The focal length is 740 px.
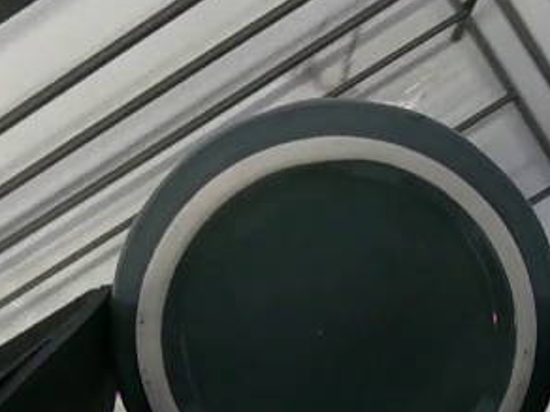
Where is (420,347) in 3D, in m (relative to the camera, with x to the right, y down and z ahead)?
(0.026, 0.025, 0.129)

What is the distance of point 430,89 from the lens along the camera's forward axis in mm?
249

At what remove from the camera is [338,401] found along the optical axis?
0.432ft

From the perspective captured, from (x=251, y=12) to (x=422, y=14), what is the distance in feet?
0.194

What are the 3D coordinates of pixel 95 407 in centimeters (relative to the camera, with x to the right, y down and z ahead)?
(-3.0, 3.4, 12.8)

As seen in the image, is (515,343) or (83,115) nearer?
(515,343)

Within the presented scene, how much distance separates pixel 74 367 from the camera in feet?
0.389

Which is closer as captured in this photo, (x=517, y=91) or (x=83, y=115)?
(x=517, y=91)

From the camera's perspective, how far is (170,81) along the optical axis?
26.2cm

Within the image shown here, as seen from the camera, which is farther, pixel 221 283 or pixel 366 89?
pixel 366 89

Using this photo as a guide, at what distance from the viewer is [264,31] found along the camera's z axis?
257 mm

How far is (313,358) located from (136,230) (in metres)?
0.038

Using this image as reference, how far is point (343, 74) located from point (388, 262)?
137mm

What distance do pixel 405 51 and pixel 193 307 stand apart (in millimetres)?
149

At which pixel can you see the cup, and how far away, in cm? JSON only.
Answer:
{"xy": [336, 320], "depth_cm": 13.0}

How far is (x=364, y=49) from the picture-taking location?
252 mm

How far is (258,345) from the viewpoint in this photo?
0.432 feet

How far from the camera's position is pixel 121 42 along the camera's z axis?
26.4 centimetres
